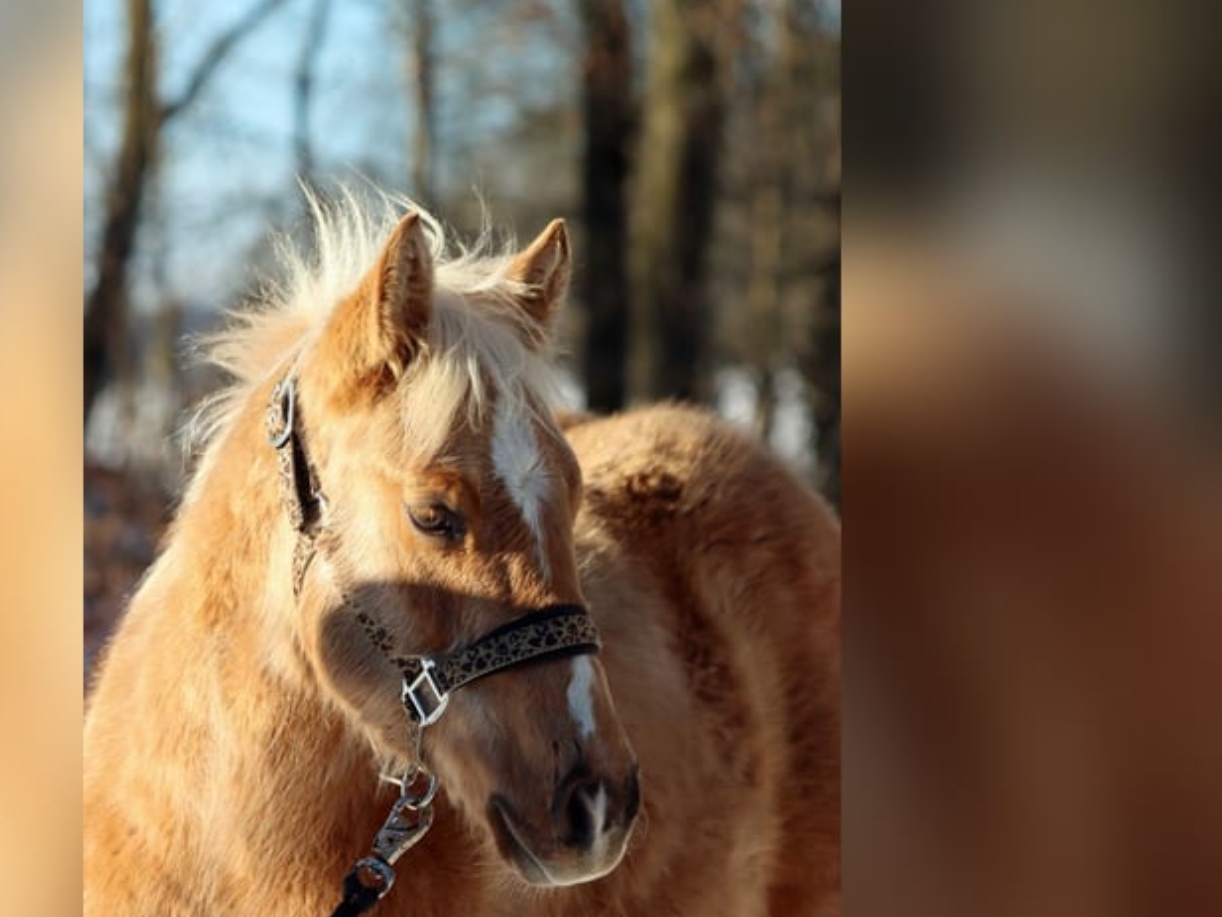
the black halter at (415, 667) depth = 1.66 m
